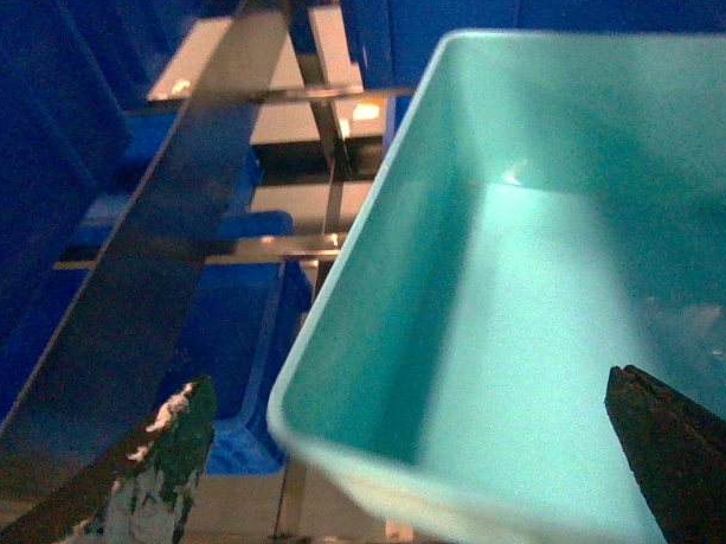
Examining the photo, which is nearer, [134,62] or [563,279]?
[563,279]

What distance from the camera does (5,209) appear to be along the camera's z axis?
0.969ft

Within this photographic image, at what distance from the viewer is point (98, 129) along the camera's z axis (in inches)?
15.54

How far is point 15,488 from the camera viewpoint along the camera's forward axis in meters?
0.195

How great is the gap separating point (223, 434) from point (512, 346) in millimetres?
353

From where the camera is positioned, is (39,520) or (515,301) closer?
(39,520)

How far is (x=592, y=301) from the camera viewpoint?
0.290m

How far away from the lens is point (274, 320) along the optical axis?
619 mm

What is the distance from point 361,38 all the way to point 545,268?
0.329 metres

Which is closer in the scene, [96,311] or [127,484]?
[127,484]

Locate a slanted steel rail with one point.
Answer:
(207, 164)

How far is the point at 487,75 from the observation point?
1.007 ft

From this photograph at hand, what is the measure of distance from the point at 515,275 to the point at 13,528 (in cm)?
28.6

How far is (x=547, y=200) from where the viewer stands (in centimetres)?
34.5

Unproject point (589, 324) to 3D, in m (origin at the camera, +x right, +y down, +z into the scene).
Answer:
(0.133, 0.031, 0.280)

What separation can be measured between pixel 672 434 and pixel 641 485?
15 mm

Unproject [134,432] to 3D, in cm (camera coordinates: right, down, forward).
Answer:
(-3.7, 2.6, 7.8)

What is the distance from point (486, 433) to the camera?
0.243 meters

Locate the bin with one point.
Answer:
(552, 282)
